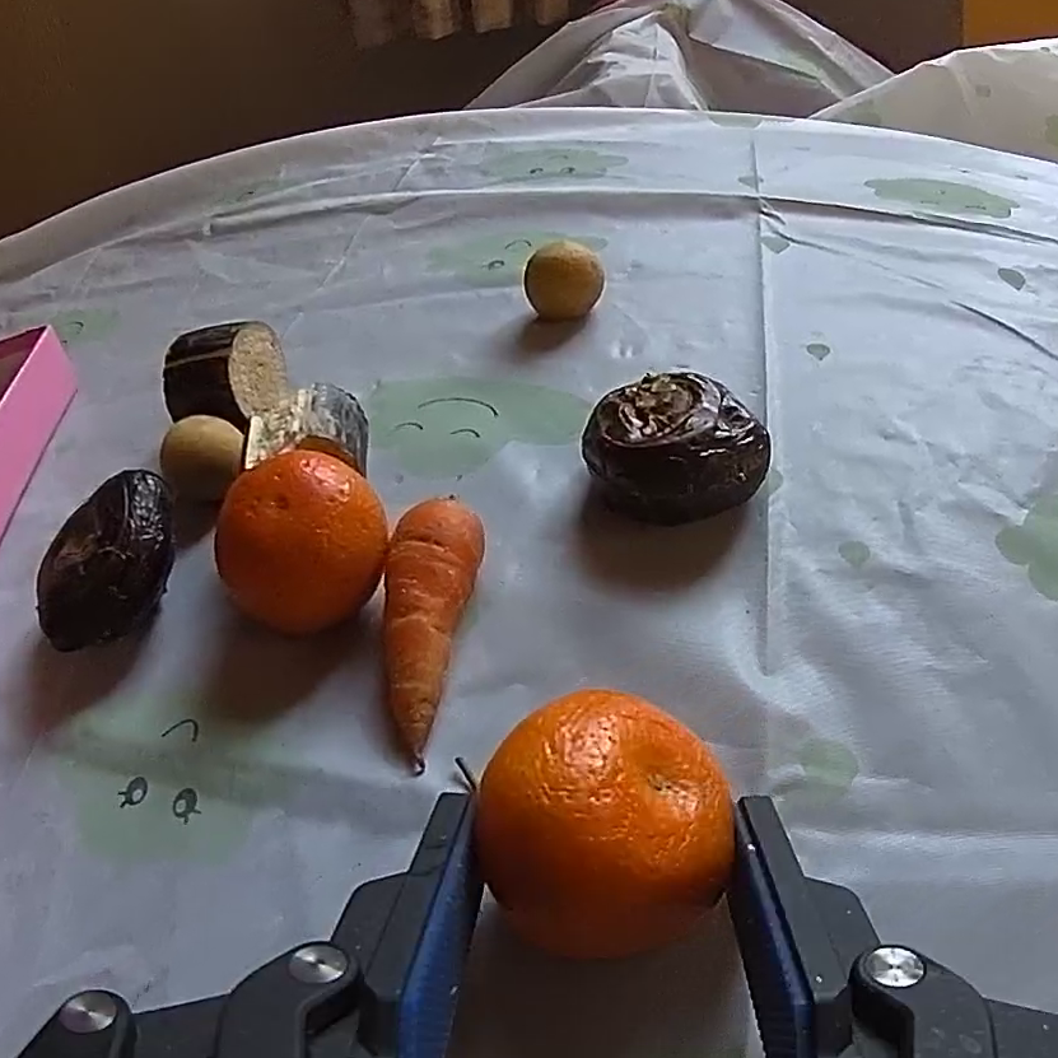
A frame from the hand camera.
Q: I need the width of the carrot at <424, 601>. Tell me briefly.
A: From the image, the width of the carrot at <424, 601> is estimated at 16 mm.
Q: Distance of the carrot at <424, 601> from the lens? Tell me briefly.
A: From where the picture was taken, the carrot at <424, 601> is about 155 mm away.
